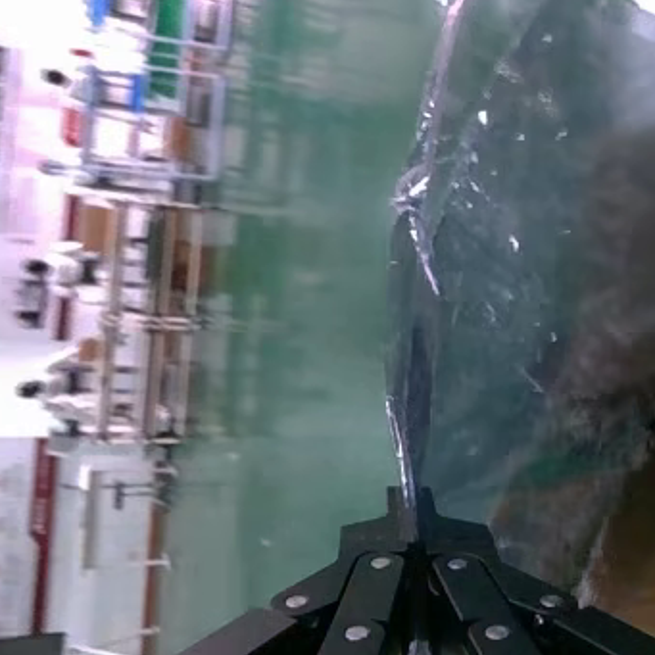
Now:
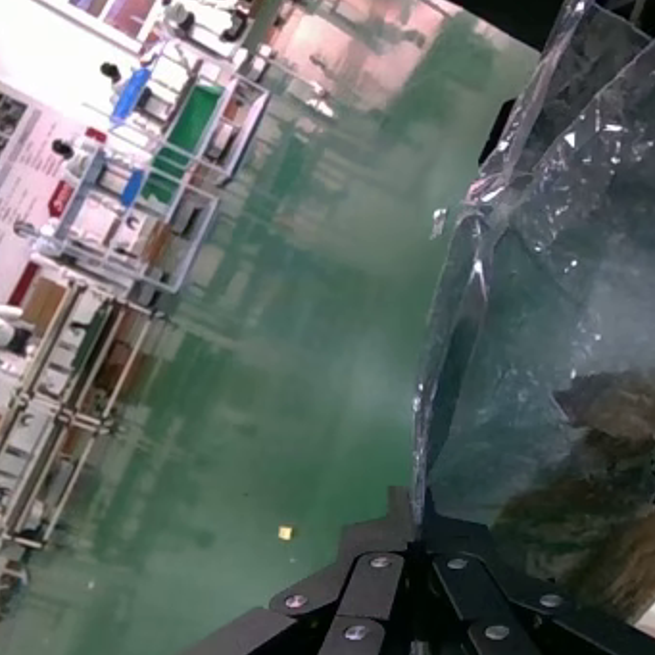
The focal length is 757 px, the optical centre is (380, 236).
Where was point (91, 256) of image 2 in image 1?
[123, 171]
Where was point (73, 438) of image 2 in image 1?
[171, 342]
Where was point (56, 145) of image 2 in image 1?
[51, 76]
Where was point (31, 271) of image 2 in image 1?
[74, 204]
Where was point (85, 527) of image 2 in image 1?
[210, 415]
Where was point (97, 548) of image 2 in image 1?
[227, 429]
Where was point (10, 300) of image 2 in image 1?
[66, 237]
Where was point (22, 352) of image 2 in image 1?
[95, 281]
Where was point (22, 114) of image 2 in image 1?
[5, 58]
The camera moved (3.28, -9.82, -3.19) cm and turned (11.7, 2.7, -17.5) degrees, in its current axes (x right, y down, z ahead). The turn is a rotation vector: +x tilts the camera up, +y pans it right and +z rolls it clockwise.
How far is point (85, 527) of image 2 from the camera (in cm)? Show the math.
In image 1: (210, 415)
Lens distortion: small
With the camera's turn undone = (210, 415) rotated by (-11.7, -2.7, 17.5) degrees = (85, 518)
Shift in y = 518 - 527 = -9 px, too small to triangulate
Estimated depth ≈ 548.6 cm
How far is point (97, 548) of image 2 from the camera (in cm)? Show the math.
In image 1: (227, 429)
Lens distortion: small
With the camera's turn undone = (227, 429) rotated by (-11.7, -2.7, 17.5) degrees = (97, 539)
Shift in y = 539 - 548 = -9 px, too small to triangulate
Estimated depth ≈ 495.2 cm
